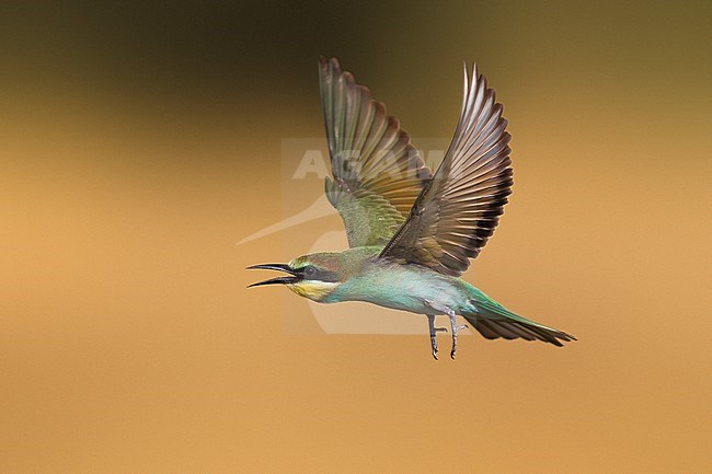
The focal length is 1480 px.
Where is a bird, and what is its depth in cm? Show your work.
Location: (412, 214)
Opposite edges: (336, 59), (455, 351)
Size in pixels = sqrt((455 - 336)^2 + (351 - 59)^2) = 315 px
True size ≈ 23.4 cm
Distance = focal length * true size / size in pixels = 1480 * 23.4 / 315 = 109.9 cm
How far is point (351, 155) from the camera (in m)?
1.322
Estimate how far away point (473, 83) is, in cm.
100.2
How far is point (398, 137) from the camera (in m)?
1.270
